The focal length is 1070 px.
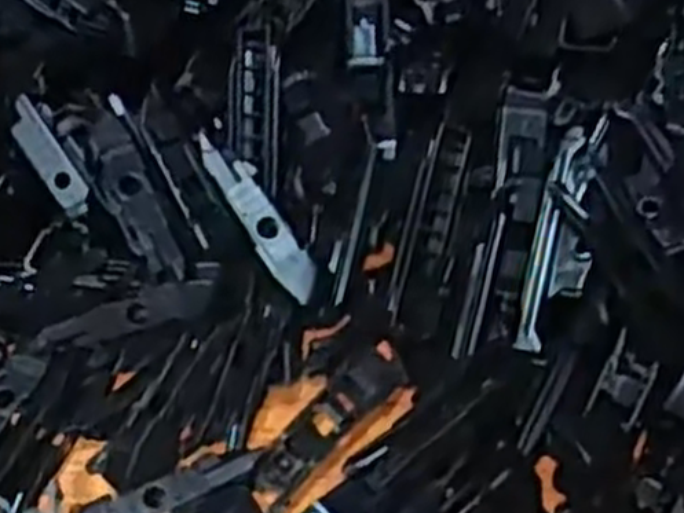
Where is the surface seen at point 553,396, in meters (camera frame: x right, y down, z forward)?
(0.070, 0.047, 0.364)

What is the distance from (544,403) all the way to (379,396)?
0.06m

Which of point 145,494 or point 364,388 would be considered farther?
point 364,388

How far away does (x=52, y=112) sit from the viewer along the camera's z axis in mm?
367

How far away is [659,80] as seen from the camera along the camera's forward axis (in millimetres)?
384

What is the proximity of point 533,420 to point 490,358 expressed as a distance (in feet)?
0.09

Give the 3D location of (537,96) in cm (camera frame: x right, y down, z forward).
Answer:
(6.8, -5.6, 38.7)

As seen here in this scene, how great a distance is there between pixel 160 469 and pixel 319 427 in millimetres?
58

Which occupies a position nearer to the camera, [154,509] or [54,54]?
[154,509]

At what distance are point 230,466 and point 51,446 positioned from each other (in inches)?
2.40

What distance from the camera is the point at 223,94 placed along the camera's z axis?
0.38 m

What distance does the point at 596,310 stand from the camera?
1.173ft

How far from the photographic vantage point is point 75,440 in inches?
13.82

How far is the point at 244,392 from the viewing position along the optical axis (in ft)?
1.18

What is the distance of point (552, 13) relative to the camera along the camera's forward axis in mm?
371

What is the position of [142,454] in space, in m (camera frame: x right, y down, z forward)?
(-0.064, 0.063, 0.336)

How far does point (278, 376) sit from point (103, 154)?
0.09 meters

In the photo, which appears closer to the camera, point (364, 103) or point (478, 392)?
point (478, 392)

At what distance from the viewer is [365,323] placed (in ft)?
1.26

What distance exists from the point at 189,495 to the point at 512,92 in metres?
0.18

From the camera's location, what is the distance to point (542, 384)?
1.202ft
